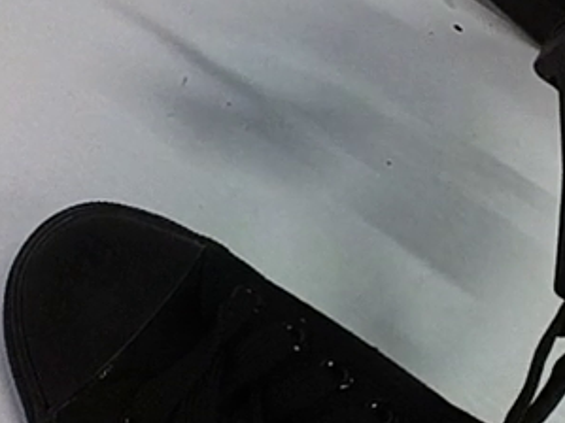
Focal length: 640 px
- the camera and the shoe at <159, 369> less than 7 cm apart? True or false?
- False.
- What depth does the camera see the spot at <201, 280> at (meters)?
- 0.183 m.
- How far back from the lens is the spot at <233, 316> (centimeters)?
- 17.1 cm.
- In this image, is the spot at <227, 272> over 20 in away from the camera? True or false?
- False.
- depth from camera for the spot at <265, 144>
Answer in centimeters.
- 27.1 cm.
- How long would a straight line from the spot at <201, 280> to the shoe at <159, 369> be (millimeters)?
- 29 mm.
